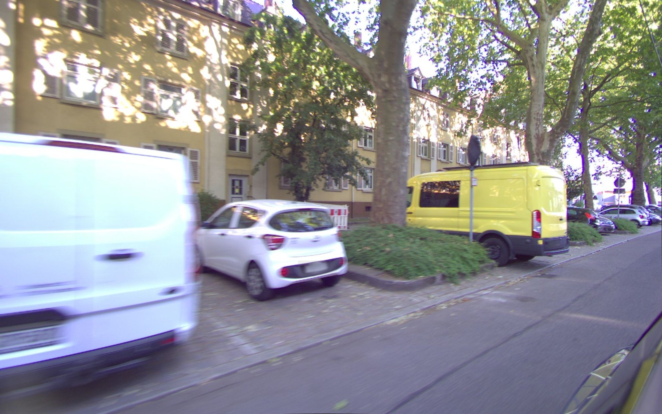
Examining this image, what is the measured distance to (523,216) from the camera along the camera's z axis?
26.8ft

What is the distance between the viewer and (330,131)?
16887mm

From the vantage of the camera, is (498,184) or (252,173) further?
(252,173)

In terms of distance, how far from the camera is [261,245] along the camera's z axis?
524cm

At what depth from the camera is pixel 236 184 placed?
18361 millimetres

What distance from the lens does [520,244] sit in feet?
27.0

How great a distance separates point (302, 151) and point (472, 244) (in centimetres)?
1256

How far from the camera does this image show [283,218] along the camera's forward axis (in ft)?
17.6

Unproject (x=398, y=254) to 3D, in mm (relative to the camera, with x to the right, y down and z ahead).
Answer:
(1368, 945, 6544)

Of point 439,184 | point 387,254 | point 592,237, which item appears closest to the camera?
point 387,254

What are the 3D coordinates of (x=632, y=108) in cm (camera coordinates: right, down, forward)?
(2154, -639, 2409)

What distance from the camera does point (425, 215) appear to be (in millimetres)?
10365

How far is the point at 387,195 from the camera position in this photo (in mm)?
8244

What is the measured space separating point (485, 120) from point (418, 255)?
21274 millimetres

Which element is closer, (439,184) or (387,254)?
(387,254)

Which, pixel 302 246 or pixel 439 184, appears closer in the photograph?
pixel 302 246

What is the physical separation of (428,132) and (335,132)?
13.9 metres

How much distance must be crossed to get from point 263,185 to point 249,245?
1390 cm

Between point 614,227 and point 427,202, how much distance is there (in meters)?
14.6

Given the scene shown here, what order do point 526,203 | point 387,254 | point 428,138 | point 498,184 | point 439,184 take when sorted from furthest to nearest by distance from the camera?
point 428,138, point 439,184, point 498,184, point 526,203, point 387,254

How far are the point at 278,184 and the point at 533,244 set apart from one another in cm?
1425

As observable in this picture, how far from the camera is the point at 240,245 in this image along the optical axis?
5645mm

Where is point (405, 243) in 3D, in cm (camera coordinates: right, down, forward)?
(160, 78, 694)
